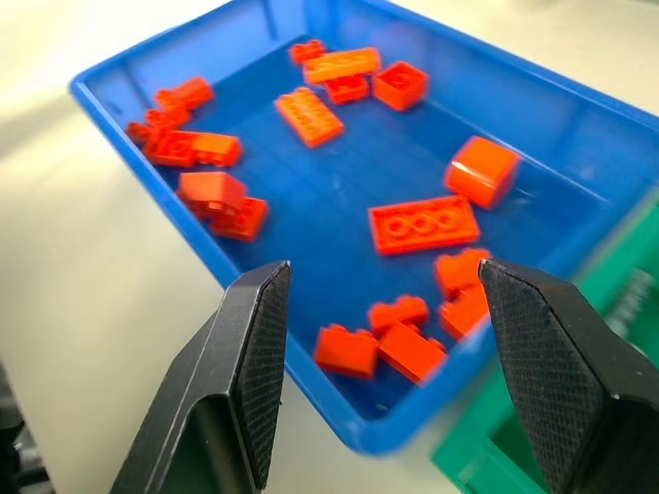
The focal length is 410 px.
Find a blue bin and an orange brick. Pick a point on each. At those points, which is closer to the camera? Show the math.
Blue bin: at (589, 146), depth ≈ 23.7 cm
Orange brick: at (340, 64), depth ≈ 33.2 cm
Compare the depths: 23.7 < 33.2
Answer: blue bin
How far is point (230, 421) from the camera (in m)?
0.060
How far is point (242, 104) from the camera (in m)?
0.351
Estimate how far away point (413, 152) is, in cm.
29.4
